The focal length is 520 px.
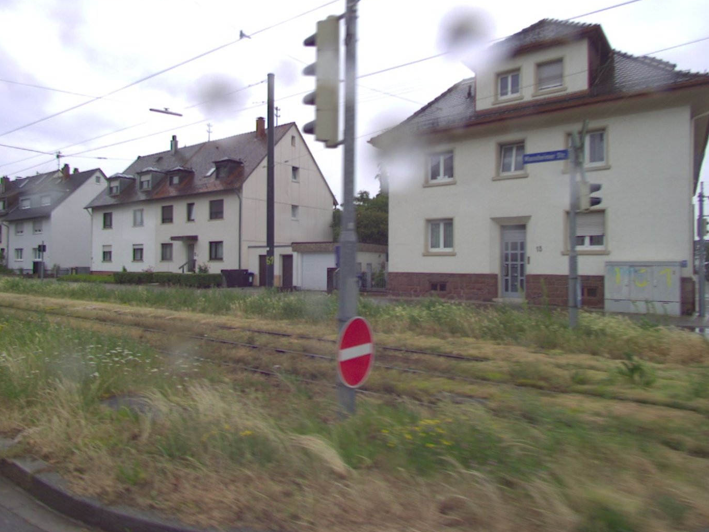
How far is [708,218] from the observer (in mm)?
16826

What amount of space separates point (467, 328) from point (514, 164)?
10.7 meters

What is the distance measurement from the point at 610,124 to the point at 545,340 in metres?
10.9

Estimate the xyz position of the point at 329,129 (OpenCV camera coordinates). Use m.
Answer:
(-0.22, -1.19, 4.60)

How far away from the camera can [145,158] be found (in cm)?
4783

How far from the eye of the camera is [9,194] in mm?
61452

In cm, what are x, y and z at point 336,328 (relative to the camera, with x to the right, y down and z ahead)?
(-41, 136, 1178)

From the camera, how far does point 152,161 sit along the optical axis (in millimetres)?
46027

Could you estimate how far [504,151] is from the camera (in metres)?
20.5

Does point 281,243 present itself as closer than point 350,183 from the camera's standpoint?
No

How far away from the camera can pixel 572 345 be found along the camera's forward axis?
9.57 m

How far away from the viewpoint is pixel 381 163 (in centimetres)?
7009

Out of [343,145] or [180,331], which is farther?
[180,331]

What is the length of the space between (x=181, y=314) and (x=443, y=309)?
24.6 feet

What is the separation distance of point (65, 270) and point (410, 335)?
5037 centimetres

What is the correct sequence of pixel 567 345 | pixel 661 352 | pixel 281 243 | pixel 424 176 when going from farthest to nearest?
pixel 281 243
pixel 424 176
pixel 567 345
pixel 661 352

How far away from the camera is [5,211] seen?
185 feet

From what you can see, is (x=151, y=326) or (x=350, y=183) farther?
(x=151, y=326)

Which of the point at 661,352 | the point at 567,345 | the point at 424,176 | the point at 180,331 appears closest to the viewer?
the point at 661,352

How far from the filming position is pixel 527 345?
32.6ft

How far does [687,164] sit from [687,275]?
330 centimetres

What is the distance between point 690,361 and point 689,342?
0.53m

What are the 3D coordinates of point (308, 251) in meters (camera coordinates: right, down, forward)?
(-2.57, -0.76, 28.46)
